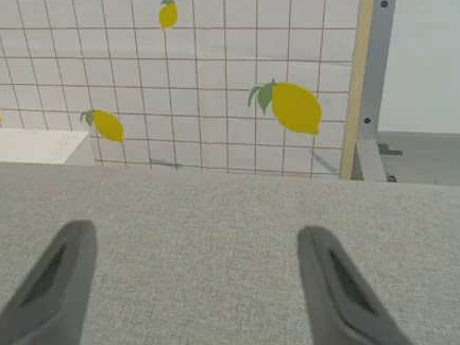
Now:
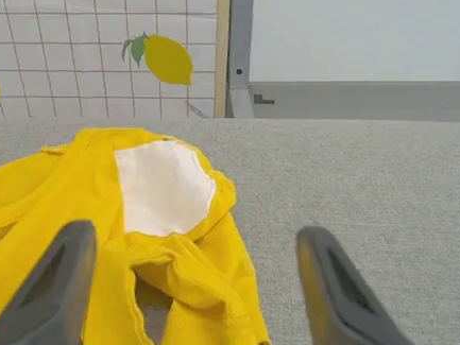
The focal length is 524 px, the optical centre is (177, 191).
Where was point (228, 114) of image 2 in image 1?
[356, 166]
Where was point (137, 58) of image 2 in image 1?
[264, 105]
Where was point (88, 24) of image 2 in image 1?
[217, 71]
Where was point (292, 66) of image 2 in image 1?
[427, 117]
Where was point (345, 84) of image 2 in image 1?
out of view
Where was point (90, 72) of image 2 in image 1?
[214, 118]
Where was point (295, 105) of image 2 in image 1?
[428, 159]
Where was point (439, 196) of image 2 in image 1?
out of view
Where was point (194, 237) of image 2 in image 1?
hidden
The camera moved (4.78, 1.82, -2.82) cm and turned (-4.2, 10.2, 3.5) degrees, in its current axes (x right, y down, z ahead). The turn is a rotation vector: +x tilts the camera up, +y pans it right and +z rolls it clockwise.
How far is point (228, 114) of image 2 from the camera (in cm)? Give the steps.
Match in image 1: (356, 166)
Lens distortion: small
Corrected for the turn = (356, 166) rotated by (4.2, -10.2, -3.5) degrees = (255, 121)
Shift in x = 255 - 228 = 27 px
Pixels from centre = 255 - 177 = 78 px
Depth = (focal length × move right - pixels from centre × move ahead) / shift = (524 × 4.78 - 78 × (-2.82)) / 27 = (2504.72 - (-219.96)) / 27 = 2724.68 / 27 = 100.9 cm
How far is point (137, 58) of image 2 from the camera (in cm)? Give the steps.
Match in image 1: (264, 105)
Lens distortion: small
Corrected for the turn = (264, 105) rotated by (4.2, -10.2, -3.5) degrees = (164, 64)
Shift in x = 164 - 137 = 27 px
Pixels from centre = 164 - 177 = -13 px
Depth = (focal length × move right - pixels from centre × move ahead) / shift = (524 × 4.78 - (-13) × (-2.82)) / 27 = (2504.72 - 36.66) / 27 = 2468.06 / 27 = 91.4 cm
